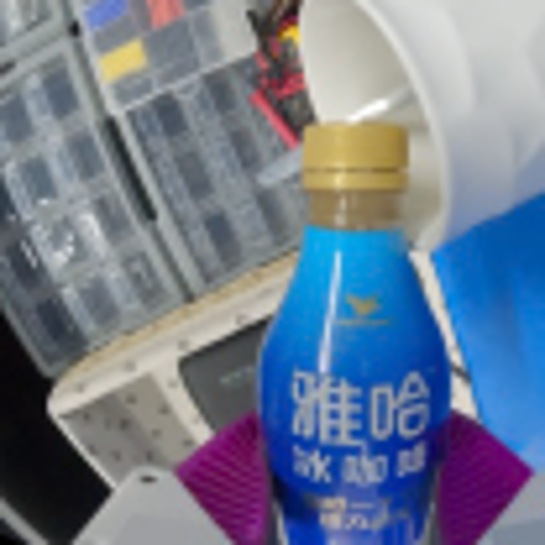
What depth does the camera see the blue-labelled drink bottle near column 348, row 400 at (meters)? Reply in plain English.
In camera coordinates, the blue-labelled drink bottle near column 348, row 400 has a depth of 0.097 m.

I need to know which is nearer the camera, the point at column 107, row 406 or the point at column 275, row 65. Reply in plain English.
Measured from the camera, the closer of the point at column 107, row 406 and the point at column 275, row 65 is the point at column 275, row 65.

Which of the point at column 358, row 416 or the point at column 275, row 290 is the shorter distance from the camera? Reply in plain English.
Between the point at column 358, row 416 and the point at column 275, row 290, the one that comes first in depth is the point at column 358, row 416.

